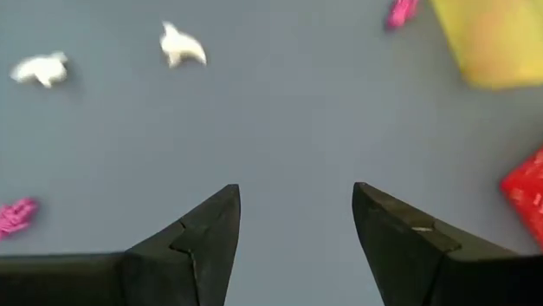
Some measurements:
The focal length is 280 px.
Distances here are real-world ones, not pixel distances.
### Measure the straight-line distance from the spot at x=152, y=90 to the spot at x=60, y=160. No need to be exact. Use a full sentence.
The direct distance between the spot at x=152, y=90 and the spot at x=60, y=160 works out to 8 centimeters.

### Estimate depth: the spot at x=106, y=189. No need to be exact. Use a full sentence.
Looking through the camera, the spot at x=106, y=189 is about 20 centimeters away.

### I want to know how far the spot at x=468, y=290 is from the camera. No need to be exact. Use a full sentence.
The distance between the camera and the spot at x=468, y=290 comes out to 5 centimeters.

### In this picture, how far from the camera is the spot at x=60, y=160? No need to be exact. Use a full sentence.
The camera is separated from the spot at x=60, y=160 by 20 centimeters.

